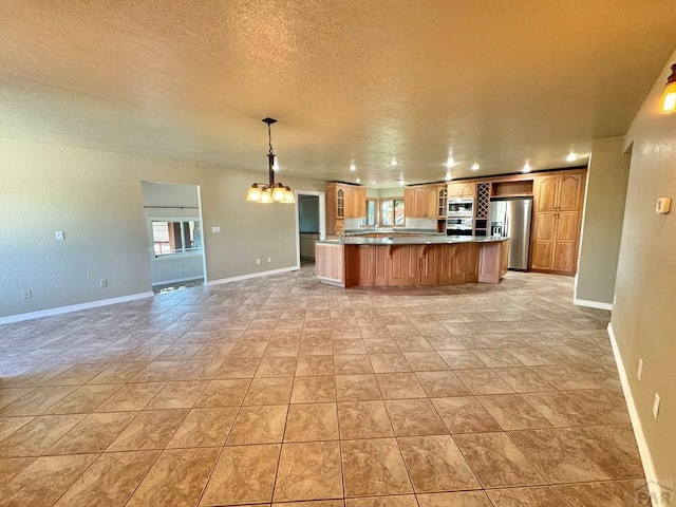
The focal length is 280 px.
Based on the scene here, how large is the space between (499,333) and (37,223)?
6.20 meters

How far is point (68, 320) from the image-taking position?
3873 mm

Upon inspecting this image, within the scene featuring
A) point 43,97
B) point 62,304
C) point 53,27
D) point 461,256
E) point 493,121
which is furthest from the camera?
point 461,256

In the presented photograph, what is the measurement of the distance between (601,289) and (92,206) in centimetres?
763

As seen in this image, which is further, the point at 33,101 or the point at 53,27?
the point at 33,101

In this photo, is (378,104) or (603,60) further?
(378,104)

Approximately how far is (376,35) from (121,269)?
5.15 metres

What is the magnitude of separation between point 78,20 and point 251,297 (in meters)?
3.94

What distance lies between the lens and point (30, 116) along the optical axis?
282cm

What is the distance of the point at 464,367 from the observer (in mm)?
2527

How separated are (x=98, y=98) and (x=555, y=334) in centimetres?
506

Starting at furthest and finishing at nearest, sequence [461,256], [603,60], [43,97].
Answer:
[461,256], [43,97], [603,60]

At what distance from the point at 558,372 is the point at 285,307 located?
325cm

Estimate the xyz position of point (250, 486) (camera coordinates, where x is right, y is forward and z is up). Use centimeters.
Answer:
(-44, 143, -117)

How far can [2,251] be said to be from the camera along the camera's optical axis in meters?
3.73

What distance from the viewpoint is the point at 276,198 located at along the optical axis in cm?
301

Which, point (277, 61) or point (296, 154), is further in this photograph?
point (296, 154)

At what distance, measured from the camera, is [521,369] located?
97.4 inches

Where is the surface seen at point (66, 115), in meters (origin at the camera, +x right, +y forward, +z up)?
(-2.67, 2.79, 1.35)

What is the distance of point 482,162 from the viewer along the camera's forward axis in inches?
211

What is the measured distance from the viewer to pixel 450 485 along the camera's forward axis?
1420 millimetres

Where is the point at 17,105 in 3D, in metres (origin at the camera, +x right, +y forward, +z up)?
(-2.86, 2.53, 1.32)

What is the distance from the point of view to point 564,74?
2.04m
